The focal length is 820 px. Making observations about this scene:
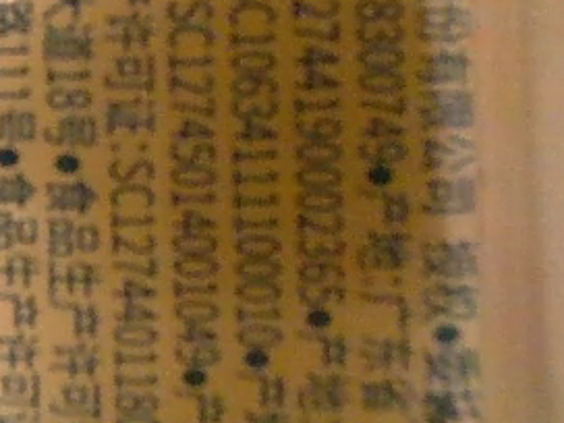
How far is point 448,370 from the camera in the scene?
56 mm

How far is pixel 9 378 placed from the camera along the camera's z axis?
5.3 cm

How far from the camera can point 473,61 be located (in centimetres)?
5.5

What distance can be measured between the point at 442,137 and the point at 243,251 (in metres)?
0.015

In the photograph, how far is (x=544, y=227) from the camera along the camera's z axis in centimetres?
5.8

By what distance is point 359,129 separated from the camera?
54mm

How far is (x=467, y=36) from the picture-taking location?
0.055m

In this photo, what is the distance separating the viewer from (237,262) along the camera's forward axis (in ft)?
0.178

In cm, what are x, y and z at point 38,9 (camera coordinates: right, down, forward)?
(-1.6, -1.3, 5.2)

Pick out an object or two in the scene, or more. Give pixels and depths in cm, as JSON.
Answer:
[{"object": "orange-labelled bottle", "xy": [187, 86], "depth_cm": 5.3}]

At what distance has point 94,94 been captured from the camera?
0.052 m

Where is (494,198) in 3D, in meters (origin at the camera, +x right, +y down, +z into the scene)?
(0.014, -0.001, 0.056)

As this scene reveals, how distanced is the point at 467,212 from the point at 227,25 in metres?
0.020
